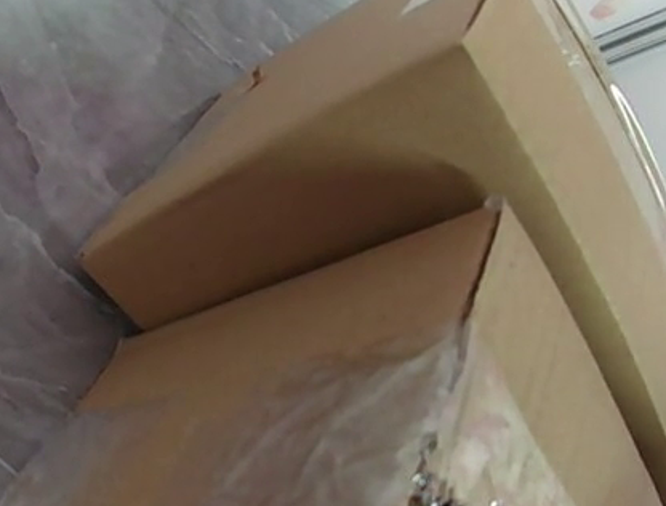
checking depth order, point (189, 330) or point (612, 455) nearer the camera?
point (612, 455)
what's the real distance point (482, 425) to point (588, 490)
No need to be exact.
5 cm
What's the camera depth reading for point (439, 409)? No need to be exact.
10 cm
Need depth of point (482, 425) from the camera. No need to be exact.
11 cm
